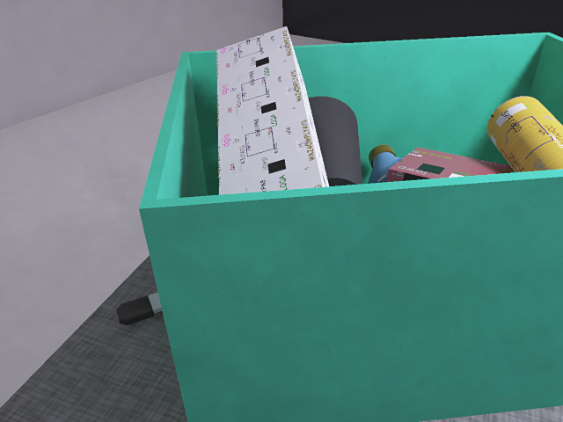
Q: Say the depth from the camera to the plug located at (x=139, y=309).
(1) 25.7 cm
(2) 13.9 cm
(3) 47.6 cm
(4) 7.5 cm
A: 3
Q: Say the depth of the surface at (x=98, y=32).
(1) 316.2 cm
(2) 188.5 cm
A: 1
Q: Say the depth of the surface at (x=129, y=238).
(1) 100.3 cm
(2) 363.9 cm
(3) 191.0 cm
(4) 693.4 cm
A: 3
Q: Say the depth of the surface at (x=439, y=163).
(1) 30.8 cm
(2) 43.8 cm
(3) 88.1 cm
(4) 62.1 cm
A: 2
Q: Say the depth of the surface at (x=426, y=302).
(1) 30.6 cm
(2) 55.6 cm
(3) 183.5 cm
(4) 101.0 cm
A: 1
